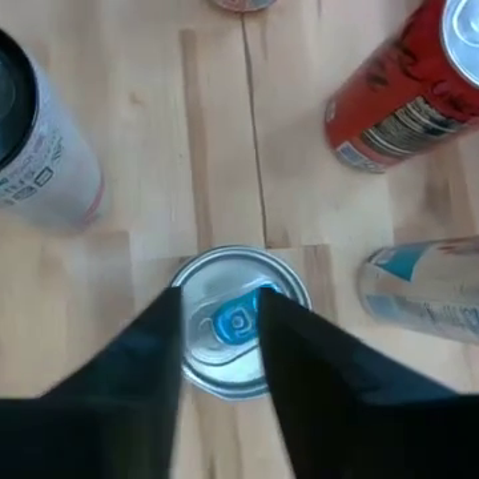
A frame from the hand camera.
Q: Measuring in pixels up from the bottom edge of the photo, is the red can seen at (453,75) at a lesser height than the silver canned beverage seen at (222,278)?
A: no
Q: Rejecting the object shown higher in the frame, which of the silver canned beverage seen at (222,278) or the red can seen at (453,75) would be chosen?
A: the silver canned beverage
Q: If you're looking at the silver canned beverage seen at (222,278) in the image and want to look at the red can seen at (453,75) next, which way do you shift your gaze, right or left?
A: right
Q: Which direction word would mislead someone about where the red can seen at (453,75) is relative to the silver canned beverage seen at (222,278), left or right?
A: left
